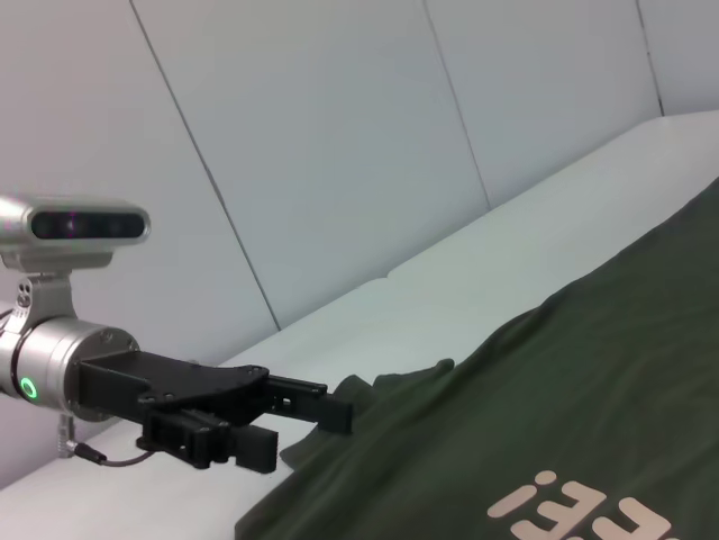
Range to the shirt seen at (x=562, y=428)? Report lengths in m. Roughly 0.471 meters.
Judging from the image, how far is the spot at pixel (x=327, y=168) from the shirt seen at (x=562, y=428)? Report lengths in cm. Just about 54.8 centimeters.
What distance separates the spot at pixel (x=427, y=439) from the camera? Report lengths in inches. Roughly 20.2 inches.
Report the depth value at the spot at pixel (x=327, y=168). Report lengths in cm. I'd estimate 92.3 centimeters.
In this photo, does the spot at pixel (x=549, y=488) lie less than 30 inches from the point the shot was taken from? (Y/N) Y
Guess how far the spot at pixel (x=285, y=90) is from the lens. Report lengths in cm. Its depth is about 88.3 centimeters.
